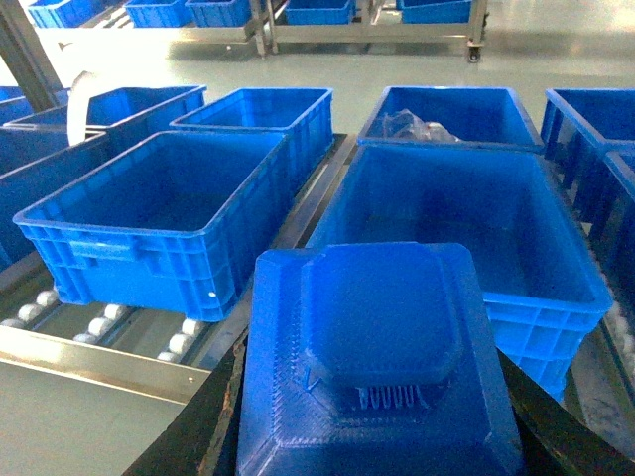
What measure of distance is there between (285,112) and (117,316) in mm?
865

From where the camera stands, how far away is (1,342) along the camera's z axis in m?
0.644

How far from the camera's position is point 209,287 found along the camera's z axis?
0.583 metres

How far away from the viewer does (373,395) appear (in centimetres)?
6.4

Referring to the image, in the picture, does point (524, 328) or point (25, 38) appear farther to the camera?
point (25, 38)

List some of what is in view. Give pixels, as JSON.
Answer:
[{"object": "blue bin", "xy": [451, 223]}]

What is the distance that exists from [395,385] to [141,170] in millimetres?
902

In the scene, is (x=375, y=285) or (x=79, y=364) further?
(x=79, y=364)

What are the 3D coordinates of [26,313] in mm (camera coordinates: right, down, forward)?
(-507, 111, 671)

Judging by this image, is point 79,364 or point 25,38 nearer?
point 79,364

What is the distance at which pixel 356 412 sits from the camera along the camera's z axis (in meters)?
0.063

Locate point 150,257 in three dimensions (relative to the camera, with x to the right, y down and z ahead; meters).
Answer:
(-0.249, 0.013, 0.564)

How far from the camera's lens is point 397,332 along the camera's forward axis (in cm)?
6.8

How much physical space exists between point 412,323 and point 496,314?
37.9 centimetres

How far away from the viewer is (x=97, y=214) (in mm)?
736

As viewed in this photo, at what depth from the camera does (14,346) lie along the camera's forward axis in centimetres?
64.1

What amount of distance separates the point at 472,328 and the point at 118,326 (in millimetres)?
694

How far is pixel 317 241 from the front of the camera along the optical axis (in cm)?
50.5
